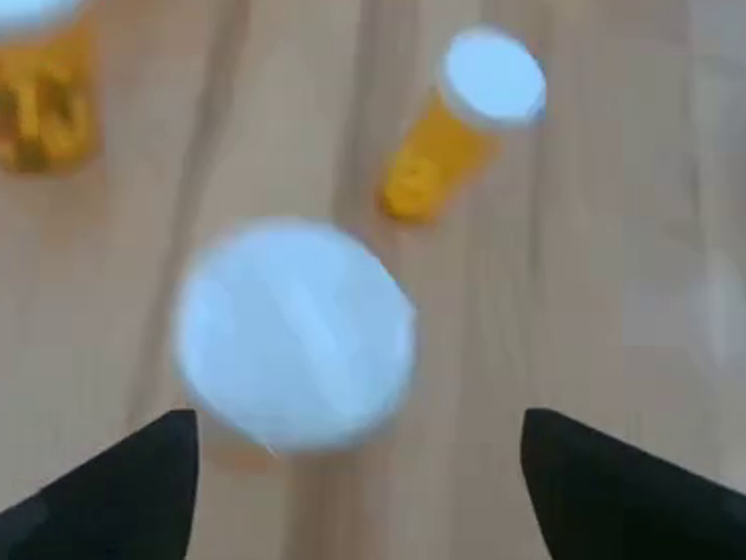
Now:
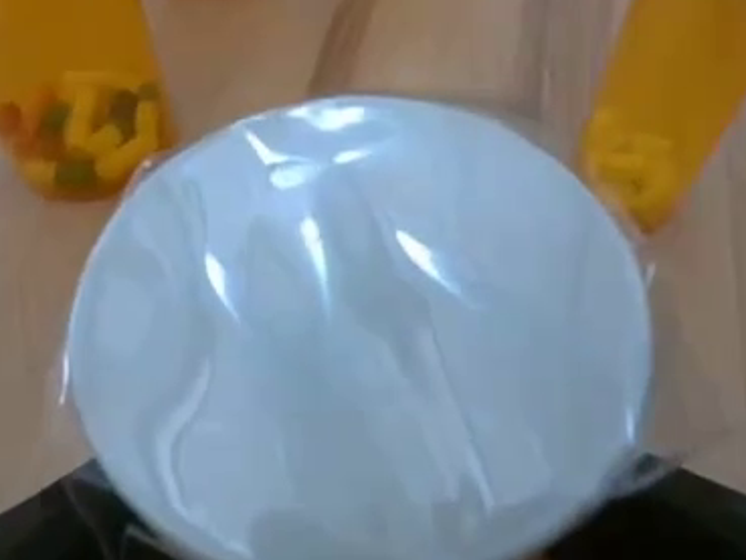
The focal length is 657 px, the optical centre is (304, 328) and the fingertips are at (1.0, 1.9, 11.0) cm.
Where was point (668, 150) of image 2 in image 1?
[438, 174]
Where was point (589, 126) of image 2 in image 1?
[396, 156]
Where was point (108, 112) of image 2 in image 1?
[48, 100]
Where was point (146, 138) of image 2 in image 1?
[83, 129]
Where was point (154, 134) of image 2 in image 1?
[88, 125]
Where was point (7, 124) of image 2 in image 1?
out of view
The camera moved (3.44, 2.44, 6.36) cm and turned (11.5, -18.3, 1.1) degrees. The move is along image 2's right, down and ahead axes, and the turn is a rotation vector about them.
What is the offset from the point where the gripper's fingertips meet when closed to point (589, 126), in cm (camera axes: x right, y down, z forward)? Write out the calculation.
Match in image 1: (396, 156)
Lens distortion: small
Without the rotation = (396, 156) rotated by (-11.5, 18.3, -1.1) degrees = (619, 279)
Shift in y = 279 - 126 = 153 px
Pixels from centre = 279 - 328 = -49 px
Depth = (focal length × move down - pixels from centre × move ahead) / shift = (657 × 2.44 - (-49) × 6.36) / 153 = (1603.08 - (-311.64)) / 153 = 1914.72 / 153 = 12.5 cm
Right of the camera = (x - centre x) × depth / focal length = (589 - 304) × 12.5 / 657 = 5.4 cm
Down from the camera = (y - centre y) × depth / focal length = (126 - 328) × 12.5 / 657 = -3.8 cm
Offset = (right, down, depth) - fingertips = (5.4, -3.8, 12.5) - (1.0, 1.9, 11.0) = (4.4, -5.7, 1.5) cm
Between the fingers? no
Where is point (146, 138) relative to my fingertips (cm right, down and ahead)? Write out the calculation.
Match in image 1: (83, 129)
Lens distortion: small
Without the rotation = (83, 129) rotated by (-11.5, 18.3, -1.1) degrees = (303, 276)
Shift in x = 303 - 146 = 157 px
Pixels from centre = 303 - 304 = -1 px
Depth = (focal length × move right - pixels from centre × move ahead) / shift = (657 × 3.44 - (-1) × 6.36) / 157 = (2260.08 - (-6.36)) / 157 = 2266.44 / 157 = 14.4 cm
Right of the camera = (x - centre x) × depth / focal length = (146 - 304) × 14.4 / 657 = -3.5 cm
Down from the camera = (y - centre y) × depth / focal length = (138 - 328) × 14.4 / 657 = -4.2 cm
Offset = (right, down, depth) - fingertips = (-3.5, -4.2, 14.4) - (1.0, 1.9, 11.0) = (-4.5, -6.1, 3.4) cm
Between the fingers? no
